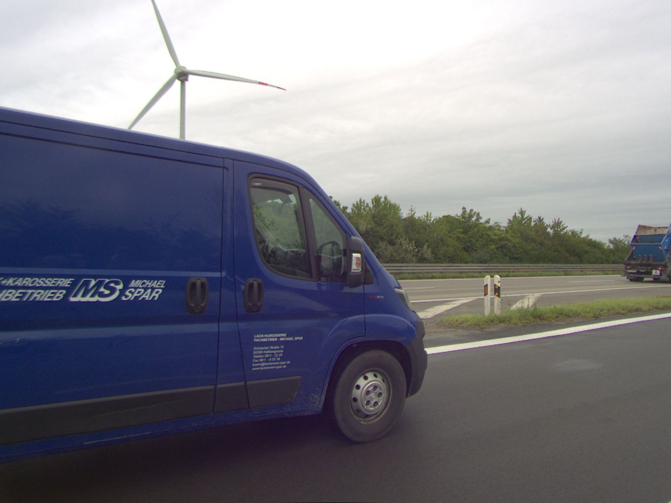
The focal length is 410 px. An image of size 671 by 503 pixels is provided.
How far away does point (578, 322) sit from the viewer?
9190mm

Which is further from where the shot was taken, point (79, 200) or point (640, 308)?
point (640, 308)

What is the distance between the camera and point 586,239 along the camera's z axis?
46767mm

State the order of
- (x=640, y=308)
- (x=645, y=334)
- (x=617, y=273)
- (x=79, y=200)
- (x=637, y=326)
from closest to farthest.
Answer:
1. (x=79, y=200)
2. (x=645, y=334)
3. (x=637, y=326)
4. (x=640, y=308)
5. (x=617, y=273)

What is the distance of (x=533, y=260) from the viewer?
1325 inches

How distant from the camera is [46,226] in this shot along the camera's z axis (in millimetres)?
2090

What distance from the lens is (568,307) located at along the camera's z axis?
10611 mm

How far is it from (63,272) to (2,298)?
35cm

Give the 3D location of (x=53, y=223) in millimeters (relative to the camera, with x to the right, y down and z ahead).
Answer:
(-1490, -143, 2175)

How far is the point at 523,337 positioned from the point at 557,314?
128 inches

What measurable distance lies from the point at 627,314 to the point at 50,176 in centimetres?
1230

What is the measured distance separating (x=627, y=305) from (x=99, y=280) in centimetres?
1390

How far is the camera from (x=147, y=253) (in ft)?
8.58

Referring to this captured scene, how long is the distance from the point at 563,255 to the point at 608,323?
1384 inches

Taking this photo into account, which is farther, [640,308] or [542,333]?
[640,308]

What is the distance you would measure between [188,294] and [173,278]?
135 mm

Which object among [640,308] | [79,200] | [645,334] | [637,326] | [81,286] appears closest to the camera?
[81,286]

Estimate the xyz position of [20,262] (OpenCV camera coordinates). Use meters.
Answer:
(-1.62, 0.05, 2.11)

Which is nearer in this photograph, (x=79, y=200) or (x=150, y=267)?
(x=79, y=200)

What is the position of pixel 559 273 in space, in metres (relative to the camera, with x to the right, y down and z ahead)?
(16.69, 1.62, 30.85)

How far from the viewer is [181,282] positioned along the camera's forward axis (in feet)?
8.79

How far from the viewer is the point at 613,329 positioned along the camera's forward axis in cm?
848

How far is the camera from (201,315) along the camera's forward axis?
269cm
